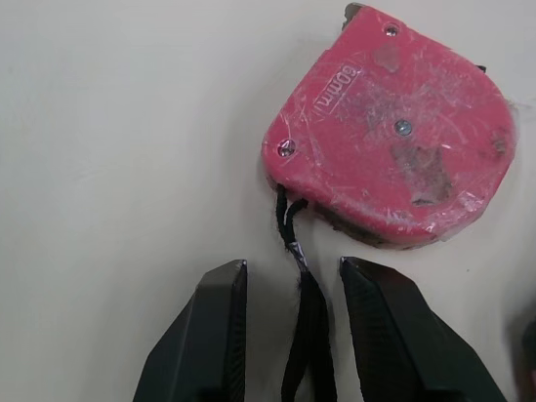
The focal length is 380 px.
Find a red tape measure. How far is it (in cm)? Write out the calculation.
Position in the image: (392, 136)
Endpoints: (299, 81), (496, 190)
Span in pixels = √((496 - 299)² + (190 - 81)²) = 225 px
True span ≈ 5.7 cm
Distance = focal length · true span / span in pixels = 380 · 5.7 / 225 = 9.6 cm
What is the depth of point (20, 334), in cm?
10.3
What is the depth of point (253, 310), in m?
0.10
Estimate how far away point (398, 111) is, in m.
0.10
